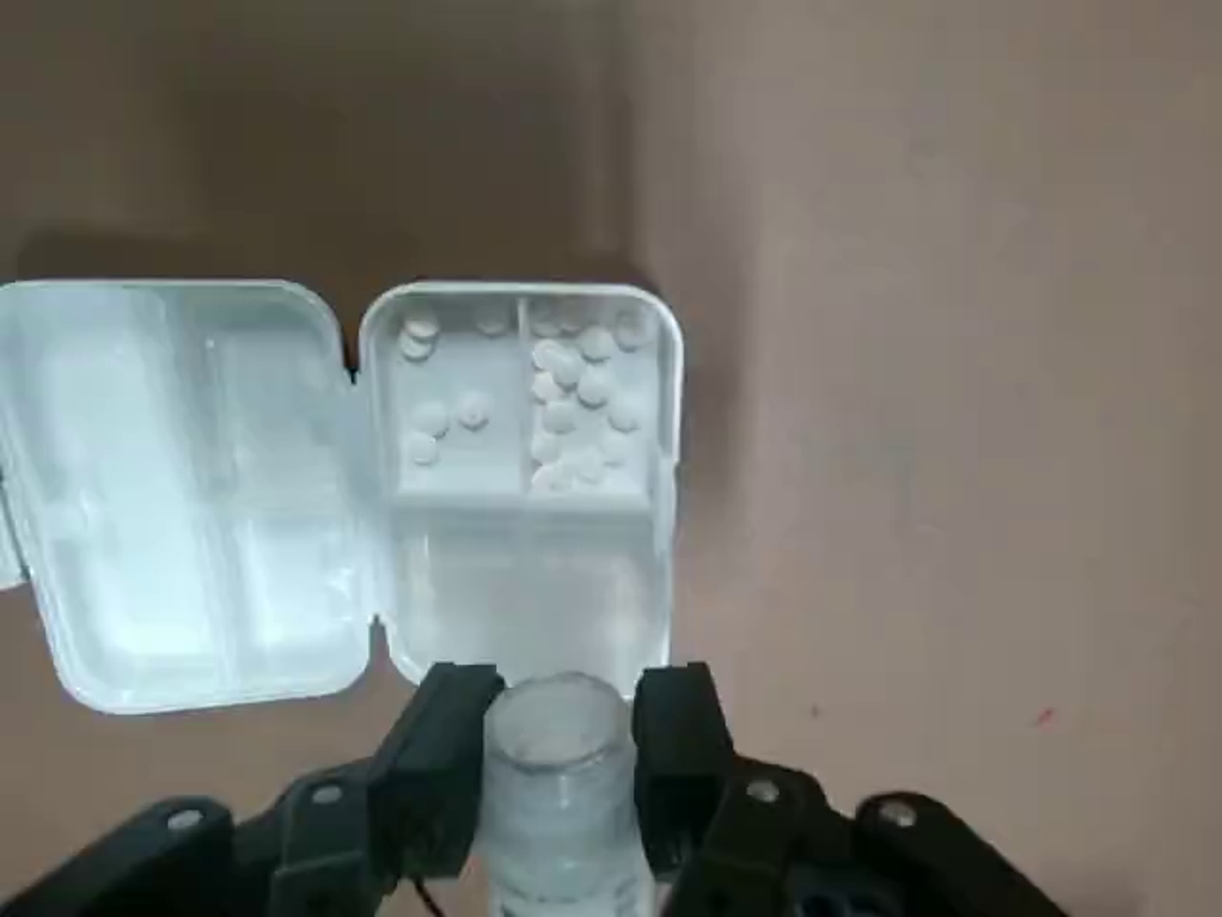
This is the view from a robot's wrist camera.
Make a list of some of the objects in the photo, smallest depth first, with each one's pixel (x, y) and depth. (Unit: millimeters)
1. white round pill: [632, 327]; 168 mm
2. white round pill: [421, 321]; 169 mm
3. white round pill: [543, 318]; 169 mm
4. white round pill: [493, 318]; 170 mm
5. white round pill: [411, 348]; 172 mm
6. white round pill: [596, 344]; 172 mm
7. white round pill: [545, 354]; 173 mm
8. white round pill: [568, 369]; 175 mm
9. white round pill: [594, 386]; 177 mm
10. white round pill: [545, 388]; 177 mm
11. white round pill: [623, 413]; 179 mm
12. white round pill: [430, 419]; 179 mm
13. white round pill: [474, 409]; 179 mm
14. white round pill: [560, 417]; 180 mm
15. white plastic pill box: [201, 505]; 180 mm
16. white round pill: [613, 447]; 181 mm
17. white round pill: [545, 447]; 181 mm
18. white round pill: [422, 449]; 181 mm
19. white round pill: [550, 478]; 182 mm

